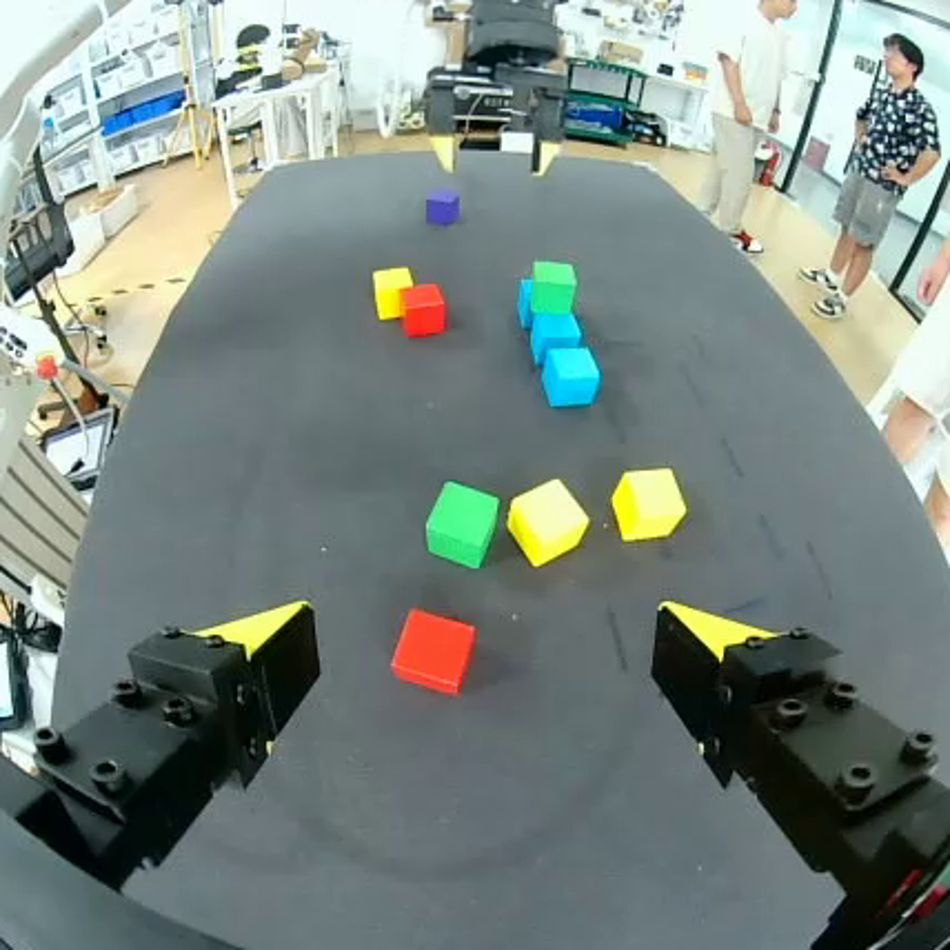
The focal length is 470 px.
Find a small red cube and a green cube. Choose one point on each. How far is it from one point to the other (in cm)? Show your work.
Small red cube: pixel (436, 644), depth ~ 19.2 cm
Green cube: pixel (460, 522), depth ~ 23.2 cm
Difference in the image plane ~ 5.0 cm
Depth difference = 23.2 - 19.2 = 4.0 cm
Distance = sqrt(difference in the image plane**2 + depth difference**2) = sqrt(5.0**2 + 4.0**2) = 6.4 cm
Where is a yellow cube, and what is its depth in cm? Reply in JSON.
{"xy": [649, 504], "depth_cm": 24.8}
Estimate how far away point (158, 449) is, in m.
0.273
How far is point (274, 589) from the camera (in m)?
0.227
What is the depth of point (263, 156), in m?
2.554
